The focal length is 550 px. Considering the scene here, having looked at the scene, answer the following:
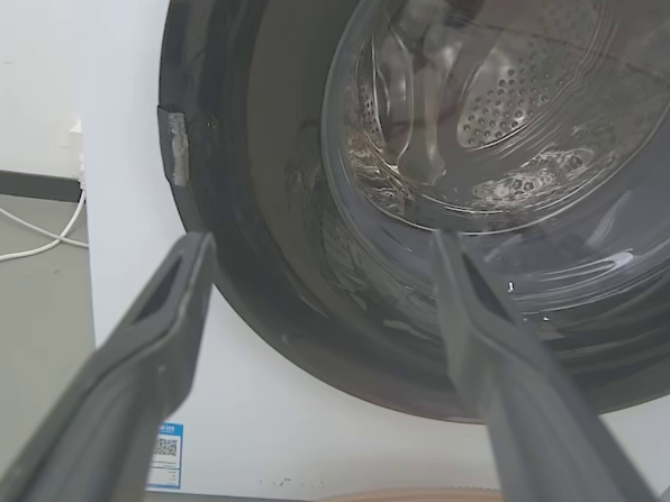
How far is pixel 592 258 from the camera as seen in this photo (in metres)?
0.449

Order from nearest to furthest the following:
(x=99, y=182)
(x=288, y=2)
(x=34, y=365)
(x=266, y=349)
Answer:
(x=288, y=2) → (x=99, y=182) → (x=266, y=349) → (x=34, y=365)

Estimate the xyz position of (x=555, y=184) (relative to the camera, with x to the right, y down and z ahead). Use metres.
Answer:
(0.182, -0.055, 0.450)

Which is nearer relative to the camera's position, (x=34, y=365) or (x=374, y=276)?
(x=374, y=276)

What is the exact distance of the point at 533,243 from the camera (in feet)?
1.512

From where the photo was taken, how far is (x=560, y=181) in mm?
448

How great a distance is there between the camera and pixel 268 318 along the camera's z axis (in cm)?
41.0

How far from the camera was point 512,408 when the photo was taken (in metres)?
0.072

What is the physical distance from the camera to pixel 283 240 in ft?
1.258

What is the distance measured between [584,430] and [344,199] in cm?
34.3

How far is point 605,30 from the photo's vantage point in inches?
14.75

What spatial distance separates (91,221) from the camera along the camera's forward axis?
397mm

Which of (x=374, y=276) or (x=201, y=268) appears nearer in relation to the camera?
(x=201, y=268)

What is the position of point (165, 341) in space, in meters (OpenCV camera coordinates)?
(-0.025, 0.014, 0.084)

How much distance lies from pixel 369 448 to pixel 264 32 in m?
0.421

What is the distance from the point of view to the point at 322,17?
315 millimetres

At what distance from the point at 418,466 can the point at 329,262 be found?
0.970 ft

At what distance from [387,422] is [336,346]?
0.149m

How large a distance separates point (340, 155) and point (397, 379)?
191 millimetres

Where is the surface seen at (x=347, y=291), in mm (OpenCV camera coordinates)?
(10, 30, 419)

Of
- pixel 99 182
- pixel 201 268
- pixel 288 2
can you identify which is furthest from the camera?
pixel 99 182

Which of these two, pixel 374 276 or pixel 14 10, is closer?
pixel 374 276
